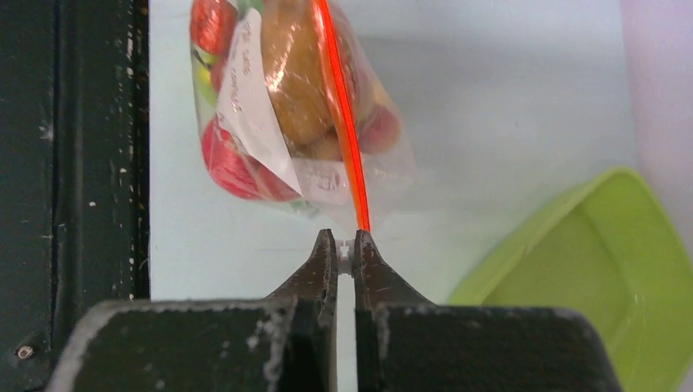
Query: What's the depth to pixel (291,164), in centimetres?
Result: 18.3
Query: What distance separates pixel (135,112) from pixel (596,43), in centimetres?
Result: 66.3
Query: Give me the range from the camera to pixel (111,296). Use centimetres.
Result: 31.0
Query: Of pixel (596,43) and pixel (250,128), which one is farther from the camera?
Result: pixel (596,43)
